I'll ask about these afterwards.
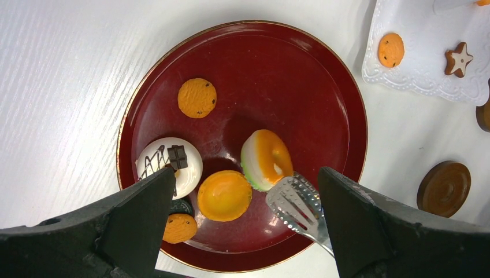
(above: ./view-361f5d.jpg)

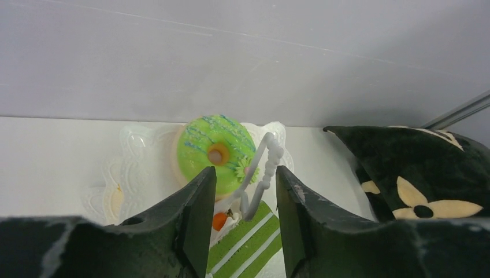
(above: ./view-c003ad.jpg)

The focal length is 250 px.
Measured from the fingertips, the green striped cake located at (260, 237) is 6.6 cm away.
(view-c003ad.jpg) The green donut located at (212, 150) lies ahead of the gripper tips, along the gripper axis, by 3.7 cm.
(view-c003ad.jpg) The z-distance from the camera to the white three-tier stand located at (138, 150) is 19.1 cm.
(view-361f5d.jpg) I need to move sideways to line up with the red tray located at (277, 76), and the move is 3.7 cm right.
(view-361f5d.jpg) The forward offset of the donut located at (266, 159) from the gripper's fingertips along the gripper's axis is 6.4 cm.
